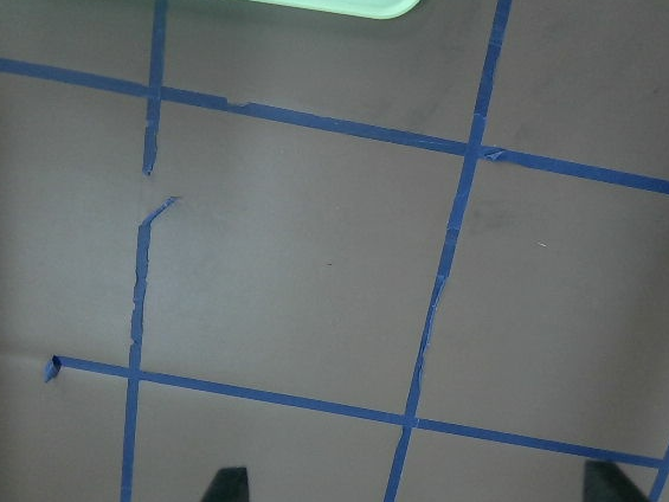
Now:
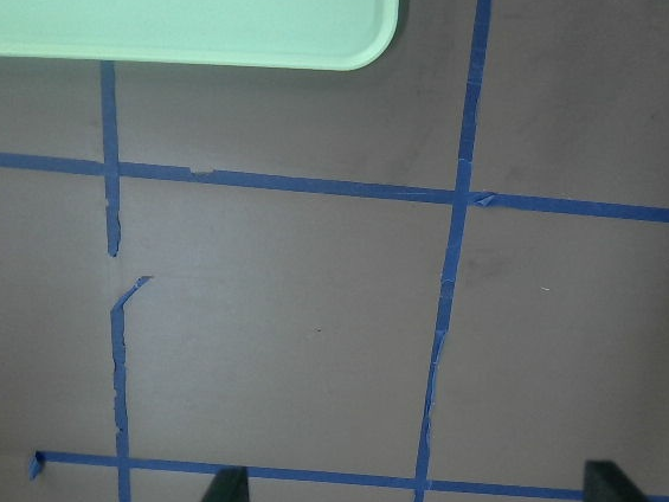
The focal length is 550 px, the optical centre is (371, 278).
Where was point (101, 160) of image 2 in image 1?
[146, 83]
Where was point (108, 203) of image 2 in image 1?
[148, 124]
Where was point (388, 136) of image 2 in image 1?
[412, 86]
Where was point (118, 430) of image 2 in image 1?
[133, 342]
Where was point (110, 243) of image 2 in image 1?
[145, 162]
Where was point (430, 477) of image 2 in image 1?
[418, 415]
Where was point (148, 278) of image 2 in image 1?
[176, 199]
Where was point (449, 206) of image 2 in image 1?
[461, 157]
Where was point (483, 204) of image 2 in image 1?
[493, 158]
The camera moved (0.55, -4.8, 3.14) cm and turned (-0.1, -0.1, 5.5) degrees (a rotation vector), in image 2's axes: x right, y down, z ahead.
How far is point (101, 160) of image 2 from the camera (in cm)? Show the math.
Match in image 1: (146, 83)
Lens distortion: small
Without the rotation = (146, 83) rotated by (0.1, 0.1, -5.5) degrees = (129, 104)
Disparity in y = 104 - 160 = -56 px
Pixels from centre = 104 - 278 = -174 px
Depth = (focal length * move down - pixels from centre * move ahead) / disparity = (550 * (-4.8) - (-174) * 3.14) / (-56) = (-2640 - (-546.36)) / (-56) = -2093.64 / (-56) = 37.4 cm
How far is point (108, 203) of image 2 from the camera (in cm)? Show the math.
Match in image 1: (148, 124)
Lens distortion: small
Without the rotation = (148, 124) rotated by (0.1, 0.1, -5.5) degrees = (135, 145)
Disparity in y = 145 - 203 = -58 px
Pixels from centre = 145 - 278 = -133 px
Depth = (focal length * move down - pixels from centre * move ahead) / disparity = (550 * (-4.8) - (-133) * 3.14) / (-58) = (-2640 - (-417.62)) / (-58) = -2222.38 / (-58) = 38.3 cm
